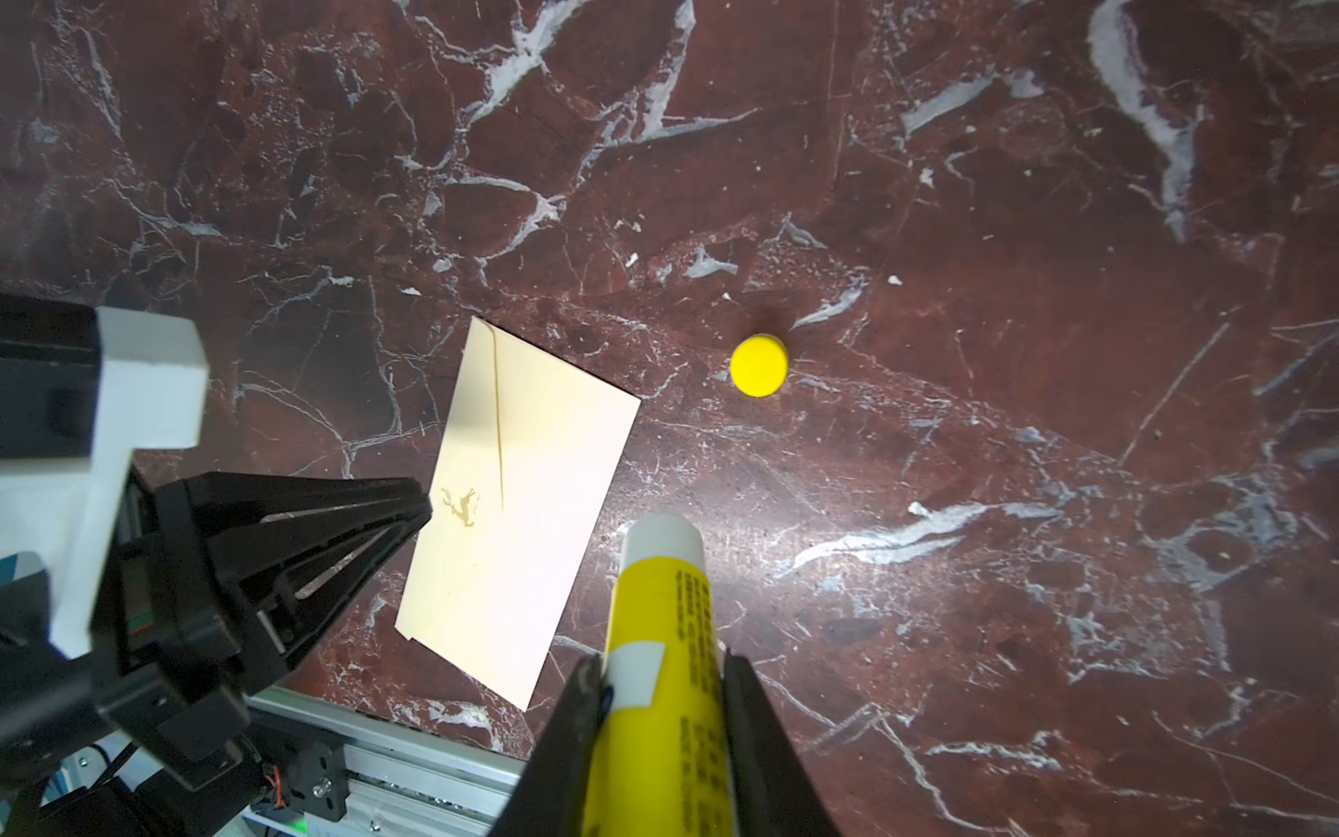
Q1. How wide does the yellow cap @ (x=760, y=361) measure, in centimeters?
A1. About 2.4 centimeters

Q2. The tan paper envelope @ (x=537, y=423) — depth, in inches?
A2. About 10.6 inches

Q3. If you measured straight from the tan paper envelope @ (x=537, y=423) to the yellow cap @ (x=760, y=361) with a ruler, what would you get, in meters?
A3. About 0.134 meters

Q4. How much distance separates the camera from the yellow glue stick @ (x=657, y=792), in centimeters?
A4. About 6.3 centimeters

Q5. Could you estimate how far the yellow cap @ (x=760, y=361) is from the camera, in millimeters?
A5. About 202 millimeters

